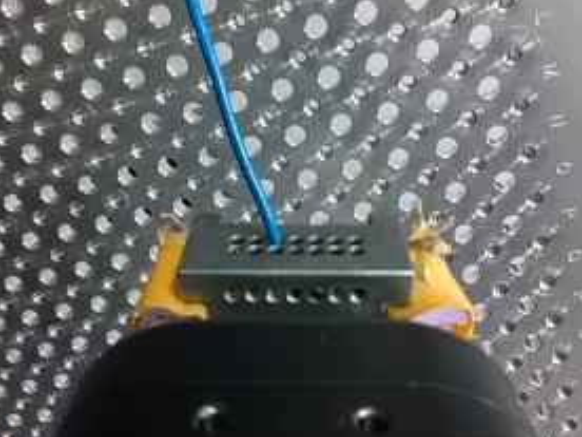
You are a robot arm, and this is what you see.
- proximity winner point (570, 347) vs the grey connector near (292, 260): The grey connector near (292, 260).
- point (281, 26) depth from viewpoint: 25.0 cm.
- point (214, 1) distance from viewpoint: 25.0 cm.
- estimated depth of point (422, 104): 25.4 cm.
